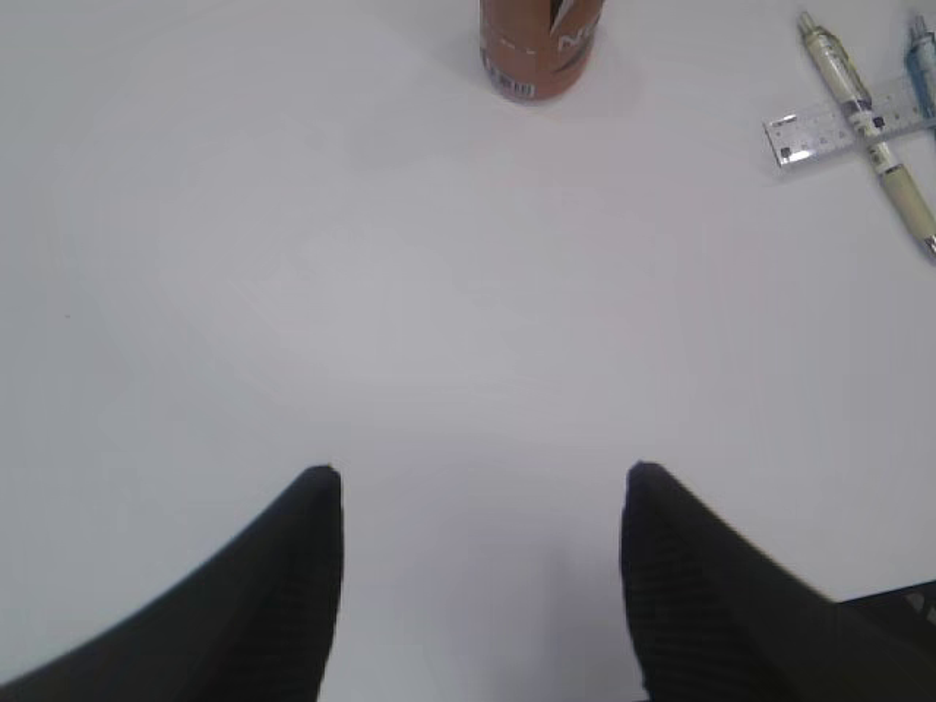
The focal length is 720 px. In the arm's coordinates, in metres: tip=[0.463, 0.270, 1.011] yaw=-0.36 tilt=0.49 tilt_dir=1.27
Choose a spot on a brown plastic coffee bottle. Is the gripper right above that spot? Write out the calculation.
Brown plastic coffee bottle: pixel (537, 43)
Where the gripper would land: (488, 450)
Error right in the picture ≈ 0.020 m
Error up in the picture ≈ 0.182 m
Picture right, in the arm's axes = (cos(yaw), sin(yaw)) = (cos(-0.36), sin(-0.36)) = (0.936, -0.352)
Picture up, in the arm's axes = (-sin(yaw), cos(yaw)) = (0.352, 0.936)
Move = error right × picture right + error up × picture up = 0.020 × (0.936, -0.352) + 0.182 × (0.352, 0.936) = (0.083, 0.163) m
Target = tip + move = (0.463, 0.270) + (0.083, 0.163) = (0.546, 0.433) m
Length of the move = √(0.083² + 0.163²) = 0.183 m
Lined up (within 0.02 m)? 0.183 ≥ 0.02, so no
